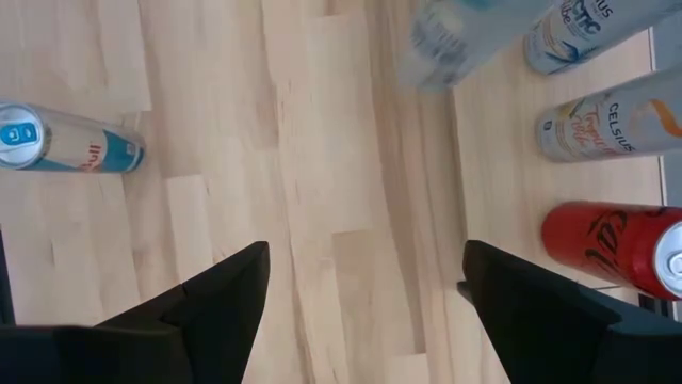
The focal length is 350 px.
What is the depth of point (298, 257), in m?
0.394
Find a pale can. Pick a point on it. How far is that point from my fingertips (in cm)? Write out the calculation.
Where the fingertips would meet: pixel (372, 253), depth ≈ 10.9 cm
Pale can: pixel (597, 122), depth ≈ 25.7 cm
Forward = object depth - fingertip depth = 25.7 - 10.9 = 14.8 cm
Right of the fingertips ≈ 18.5 cm
Down from the fingertips ≈ -7.3 cm
Distance = √(forward² + right² + down²) = √(14.8² + 18.5² + (-7.3)²) = 24.8 cm
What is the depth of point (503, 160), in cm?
34.5
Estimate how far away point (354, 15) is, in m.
0.384
